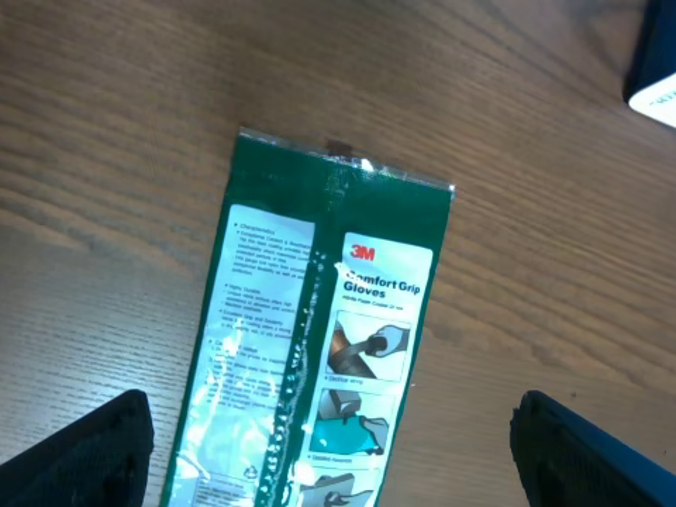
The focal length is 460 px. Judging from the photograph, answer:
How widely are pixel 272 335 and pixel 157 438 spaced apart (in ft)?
0.308

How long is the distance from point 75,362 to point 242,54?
0.203 meters

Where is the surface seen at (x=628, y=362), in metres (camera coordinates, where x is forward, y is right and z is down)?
(0.357, 0.227, 0.085)

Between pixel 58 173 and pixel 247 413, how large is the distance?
0.563 ft

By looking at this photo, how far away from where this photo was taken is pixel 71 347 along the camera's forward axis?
256 millimetres

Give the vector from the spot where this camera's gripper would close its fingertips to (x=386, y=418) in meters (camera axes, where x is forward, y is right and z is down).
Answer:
(0.195, 0.033, 0.071)

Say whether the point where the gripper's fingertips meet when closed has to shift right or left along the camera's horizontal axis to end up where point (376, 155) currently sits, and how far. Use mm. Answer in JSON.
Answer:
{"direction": "right", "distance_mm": 27}

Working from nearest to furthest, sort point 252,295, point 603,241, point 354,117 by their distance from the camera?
point 252,295 < point 354,117 < point 603,241

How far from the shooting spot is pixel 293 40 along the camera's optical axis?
10.81 inches

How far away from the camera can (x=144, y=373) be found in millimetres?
267

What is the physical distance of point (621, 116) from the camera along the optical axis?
339mm

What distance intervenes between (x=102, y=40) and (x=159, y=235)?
0.367ft

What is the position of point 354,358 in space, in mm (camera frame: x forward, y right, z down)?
(281, 10, 64)

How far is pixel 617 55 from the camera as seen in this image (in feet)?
1.096

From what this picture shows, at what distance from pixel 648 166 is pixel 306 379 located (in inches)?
11.85

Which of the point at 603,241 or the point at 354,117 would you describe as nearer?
the point at 354,117

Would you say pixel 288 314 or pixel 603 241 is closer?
pixel 288 314

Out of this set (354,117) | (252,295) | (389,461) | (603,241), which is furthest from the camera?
(603,241)

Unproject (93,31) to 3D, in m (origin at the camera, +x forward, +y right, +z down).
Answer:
(0.247, -0.134, -0.122)

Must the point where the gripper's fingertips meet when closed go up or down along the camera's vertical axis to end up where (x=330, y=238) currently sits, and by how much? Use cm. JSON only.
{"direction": "up", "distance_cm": 4.3}

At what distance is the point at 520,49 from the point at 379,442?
27.9 centimetres

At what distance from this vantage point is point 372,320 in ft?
0.930

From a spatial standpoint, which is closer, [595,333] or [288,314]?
[288,314]

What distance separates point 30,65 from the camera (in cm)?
24.0

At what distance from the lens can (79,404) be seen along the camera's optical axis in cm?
25.9

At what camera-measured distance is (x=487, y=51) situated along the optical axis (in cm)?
30.8

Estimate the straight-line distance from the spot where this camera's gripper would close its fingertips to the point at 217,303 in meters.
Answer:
0.182
